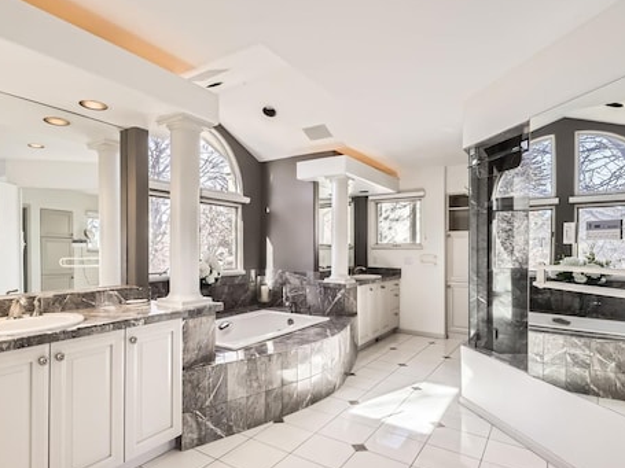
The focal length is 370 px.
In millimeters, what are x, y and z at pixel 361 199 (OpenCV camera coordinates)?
(791, -571, 6442)

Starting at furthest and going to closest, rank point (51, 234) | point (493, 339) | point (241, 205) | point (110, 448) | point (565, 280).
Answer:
point (241, 205)
point (493, 339)
point (565, 280)
point (51, 234)
point (110, 448)

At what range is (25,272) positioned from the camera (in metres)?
2.09

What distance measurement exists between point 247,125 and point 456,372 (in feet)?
12.3

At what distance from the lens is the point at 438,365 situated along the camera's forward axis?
4.42 m

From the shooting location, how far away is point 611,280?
2450 mm

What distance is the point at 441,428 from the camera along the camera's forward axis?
2.87 meters

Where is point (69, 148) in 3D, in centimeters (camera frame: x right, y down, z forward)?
(-182, -64, 256)

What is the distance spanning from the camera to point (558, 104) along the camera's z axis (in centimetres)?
258

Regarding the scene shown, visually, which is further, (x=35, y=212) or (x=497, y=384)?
(x=497, y=384)

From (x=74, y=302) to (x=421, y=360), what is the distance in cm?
389

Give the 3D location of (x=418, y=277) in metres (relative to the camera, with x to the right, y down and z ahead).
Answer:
(1.59, 0.70, 5.91)

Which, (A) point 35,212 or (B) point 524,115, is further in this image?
(B) point 524,115

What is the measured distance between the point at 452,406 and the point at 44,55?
3.78m

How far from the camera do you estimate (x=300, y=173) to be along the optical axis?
4.85 m

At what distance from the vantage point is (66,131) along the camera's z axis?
8.11 feet

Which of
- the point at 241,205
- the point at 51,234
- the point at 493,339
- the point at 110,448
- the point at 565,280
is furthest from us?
the point at 241,205

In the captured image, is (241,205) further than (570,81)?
Yes

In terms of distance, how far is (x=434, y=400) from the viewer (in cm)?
341

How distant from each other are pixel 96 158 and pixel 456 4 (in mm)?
2647

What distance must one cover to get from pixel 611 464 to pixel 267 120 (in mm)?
4051

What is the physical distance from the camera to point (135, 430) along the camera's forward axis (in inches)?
79.8

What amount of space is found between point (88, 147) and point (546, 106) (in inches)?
129
